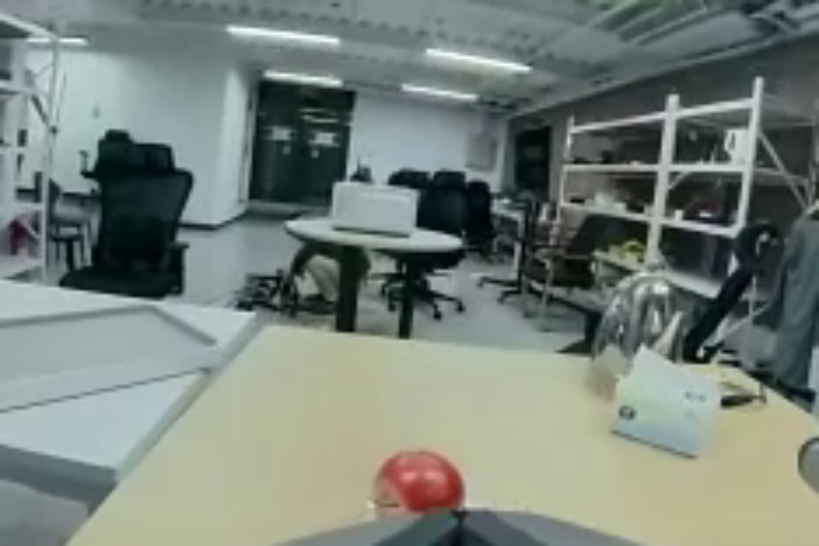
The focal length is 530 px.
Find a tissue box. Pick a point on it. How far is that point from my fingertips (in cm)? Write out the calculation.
Where the fingertips would meet: at (485, 508), depth ≈ 11.0 cm
Tissue box: at (663, 404), depth ≈ 66.8 cm
Ahead = object depth − fingertip depth = 66.8 − 11.0 = 55.8 cm
Right of the fingertips ≈ 27.8 cm
Down from the fingertips ≈ 13.3 cm
Distance = √(ahead² + right² + down²) = √(55.8² + 27.8² + 13.3²) = 63.7 cm
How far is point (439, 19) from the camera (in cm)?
503.9
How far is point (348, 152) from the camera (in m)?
5.62
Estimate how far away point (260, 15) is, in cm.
502.2
